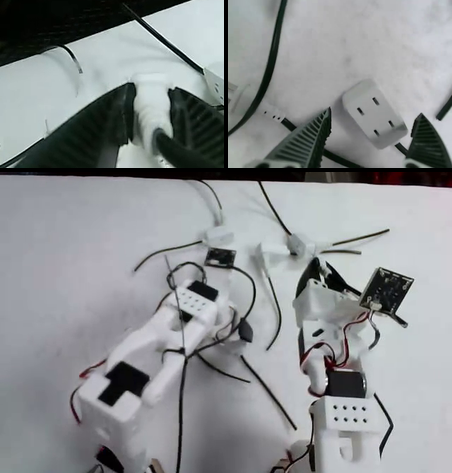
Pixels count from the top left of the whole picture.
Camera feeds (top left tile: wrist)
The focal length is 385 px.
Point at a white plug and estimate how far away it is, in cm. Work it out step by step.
Location: (147, 108)
Opposite edges: (134, 114), (170, 114)
Size in the image = 170 - 134 = 36 px
Actual size ≈ 1.1 cm
Depth = focal length · actual size / size in the image = 385 · 1.1 / 36 = 11.8 cm
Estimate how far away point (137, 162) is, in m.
0.310
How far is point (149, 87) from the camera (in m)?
0.126
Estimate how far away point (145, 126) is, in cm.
11.5
